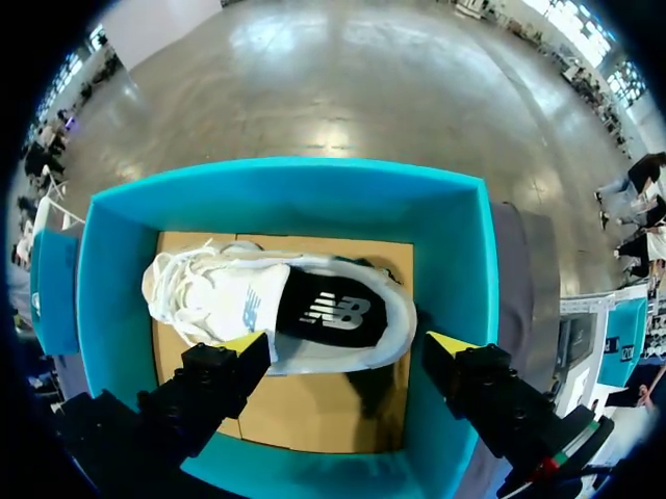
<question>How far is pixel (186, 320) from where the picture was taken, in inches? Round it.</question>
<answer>5 in.</answer>
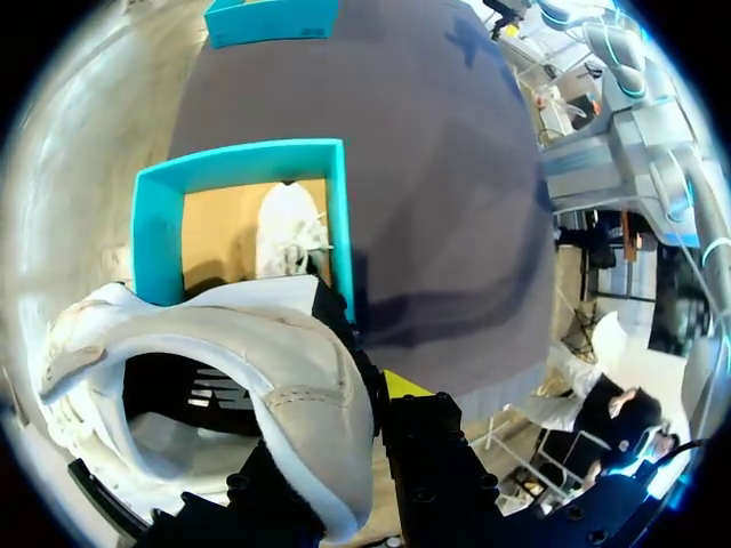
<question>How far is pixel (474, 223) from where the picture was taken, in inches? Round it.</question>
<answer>19 in.</answer>
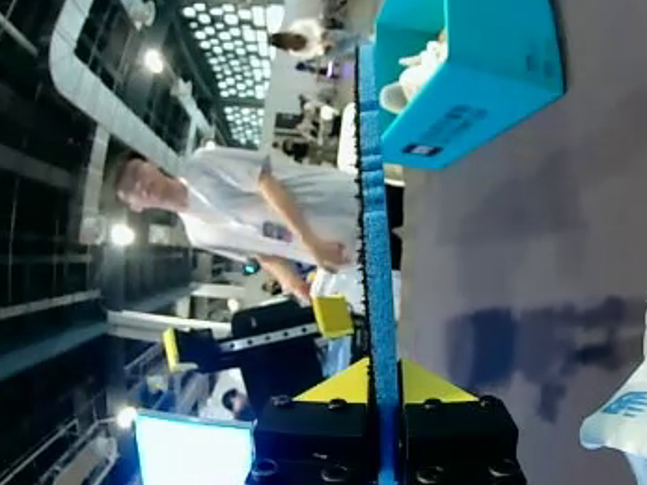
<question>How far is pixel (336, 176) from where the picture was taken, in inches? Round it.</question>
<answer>53 in.</answer>
